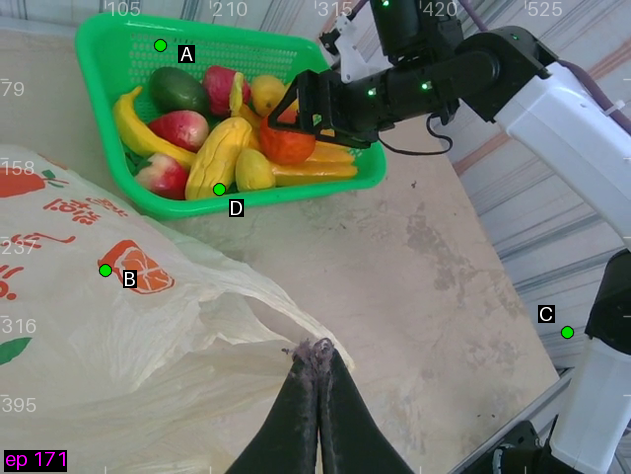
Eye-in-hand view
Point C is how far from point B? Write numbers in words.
eighty-four centimetres
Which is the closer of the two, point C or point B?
point B
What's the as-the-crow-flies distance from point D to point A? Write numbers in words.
twenty-one centimetres
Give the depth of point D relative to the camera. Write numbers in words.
forty-five centimetres
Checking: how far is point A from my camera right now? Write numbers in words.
forty-nine centimetres
